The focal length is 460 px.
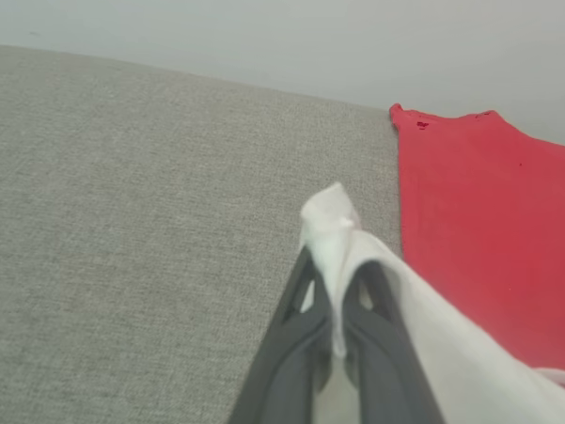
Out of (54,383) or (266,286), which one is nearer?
(54,383)

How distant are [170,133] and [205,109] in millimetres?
45

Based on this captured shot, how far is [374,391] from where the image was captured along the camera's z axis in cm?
6.5

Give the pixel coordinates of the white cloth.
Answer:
[475, 417]

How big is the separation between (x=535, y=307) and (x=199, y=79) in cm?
30.4

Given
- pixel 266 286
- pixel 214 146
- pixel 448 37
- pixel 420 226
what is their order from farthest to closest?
1. pixel 448 37
2. pixel 214 146
3. pixel 420 226
4. pixel 266 286

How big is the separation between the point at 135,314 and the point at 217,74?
1.442 ft

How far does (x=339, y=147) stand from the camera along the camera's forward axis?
0.32 m

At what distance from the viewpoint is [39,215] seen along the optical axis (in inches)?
9.21

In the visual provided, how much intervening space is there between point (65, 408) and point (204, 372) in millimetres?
46

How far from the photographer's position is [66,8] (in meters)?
0.56

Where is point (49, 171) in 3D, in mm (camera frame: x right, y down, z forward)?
(-121, -21, 261)

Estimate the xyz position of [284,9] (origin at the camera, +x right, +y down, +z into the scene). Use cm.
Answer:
(0.2, -22.7, 52.0)

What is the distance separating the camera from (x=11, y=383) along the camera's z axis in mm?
170

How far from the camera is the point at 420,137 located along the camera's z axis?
34.1 cm

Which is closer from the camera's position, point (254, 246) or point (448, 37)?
point (254, 246)

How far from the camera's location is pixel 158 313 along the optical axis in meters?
0.20

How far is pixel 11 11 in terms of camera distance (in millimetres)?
573
